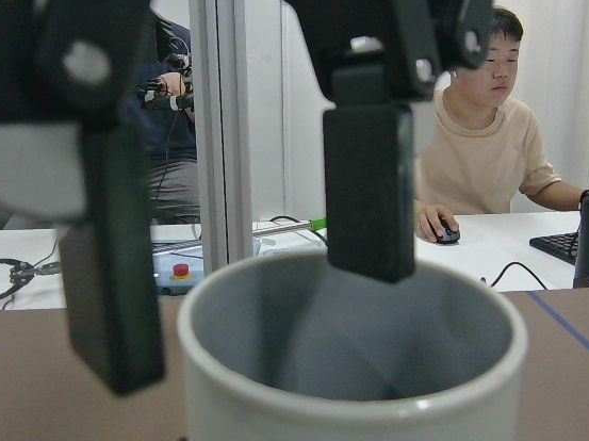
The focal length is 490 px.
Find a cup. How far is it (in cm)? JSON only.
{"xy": [305, 349], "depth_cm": 16.1}
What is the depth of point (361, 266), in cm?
12.7
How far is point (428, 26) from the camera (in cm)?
12.0
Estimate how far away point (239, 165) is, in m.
0.58
